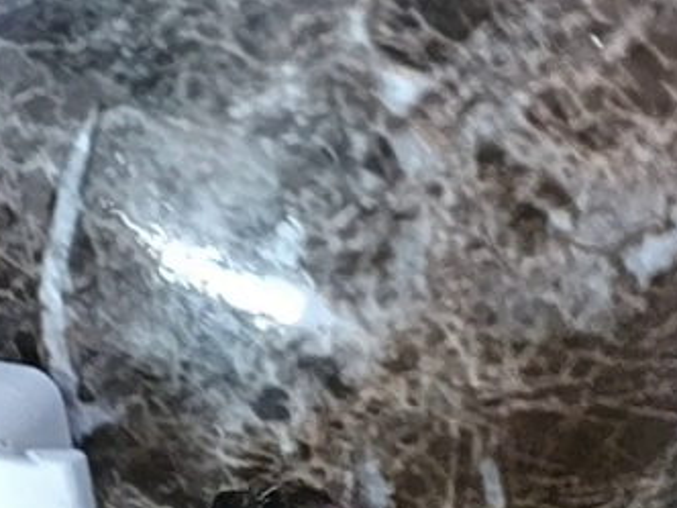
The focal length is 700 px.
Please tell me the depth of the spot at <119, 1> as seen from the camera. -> 0.083 meters from the camera.
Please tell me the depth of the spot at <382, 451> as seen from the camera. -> 0.094 meters from the camera.
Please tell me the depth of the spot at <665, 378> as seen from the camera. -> 0.083 meters from the camera.
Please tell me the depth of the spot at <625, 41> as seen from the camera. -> 0.073 meters from the camera.
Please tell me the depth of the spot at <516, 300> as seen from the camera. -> 0.084 meters from the camera.
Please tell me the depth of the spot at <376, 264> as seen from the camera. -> 0.086 meters from the camera.
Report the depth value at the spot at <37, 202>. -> That's 0.094 meters.
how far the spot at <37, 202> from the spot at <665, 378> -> My estimate is 0.089 meters.
